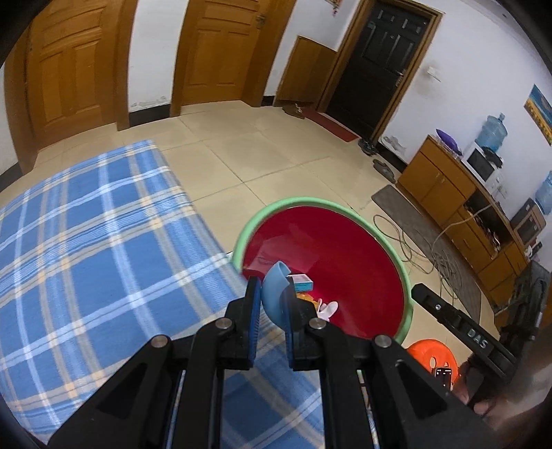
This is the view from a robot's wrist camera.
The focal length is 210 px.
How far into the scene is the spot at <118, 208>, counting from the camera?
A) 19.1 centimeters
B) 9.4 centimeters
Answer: A
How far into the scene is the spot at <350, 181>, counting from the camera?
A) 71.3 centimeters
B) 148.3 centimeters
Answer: B
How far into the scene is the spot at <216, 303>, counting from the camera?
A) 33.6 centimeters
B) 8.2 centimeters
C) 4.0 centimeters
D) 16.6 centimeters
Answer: D
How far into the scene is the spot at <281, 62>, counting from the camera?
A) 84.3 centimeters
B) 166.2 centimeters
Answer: B
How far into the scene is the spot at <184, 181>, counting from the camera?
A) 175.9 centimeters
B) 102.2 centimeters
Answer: B
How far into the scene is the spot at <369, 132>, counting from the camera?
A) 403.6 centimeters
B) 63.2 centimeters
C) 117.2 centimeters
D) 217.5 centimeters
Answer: D
